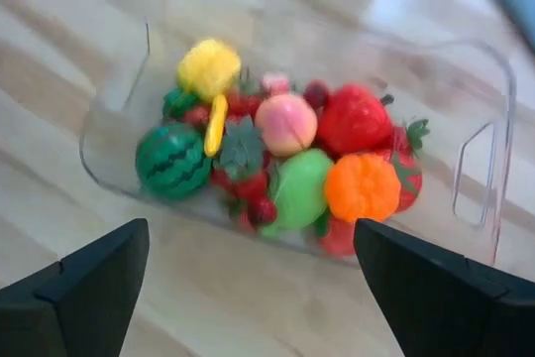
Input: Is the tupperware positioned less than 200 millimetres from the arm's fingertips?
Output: nope
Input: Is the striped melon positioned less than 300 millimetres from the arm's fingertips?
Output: yep
